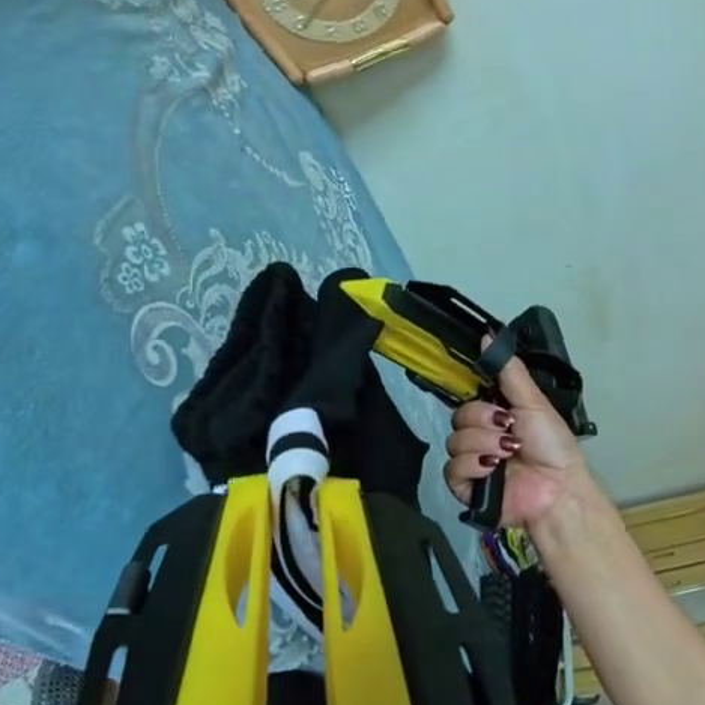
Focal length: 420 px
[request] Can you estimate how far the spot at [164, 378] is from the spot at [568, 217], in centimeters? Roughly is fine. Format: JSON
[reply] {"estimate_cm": 116}
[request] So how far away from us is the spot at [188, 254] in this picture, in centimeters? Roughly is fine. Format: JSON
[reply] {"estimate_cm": 32}
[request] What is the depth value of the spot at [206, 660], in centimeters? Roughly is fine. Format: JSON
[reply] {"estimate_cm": 6}
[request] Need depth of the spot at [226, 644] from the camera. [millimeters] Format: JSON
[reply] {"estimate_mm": 60}
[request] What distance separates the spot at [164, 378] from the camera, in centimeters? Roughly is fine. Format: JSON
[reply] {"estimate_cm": 25}
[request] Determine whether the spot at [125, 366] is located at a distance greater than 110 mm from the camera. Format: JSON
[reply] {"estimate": true}
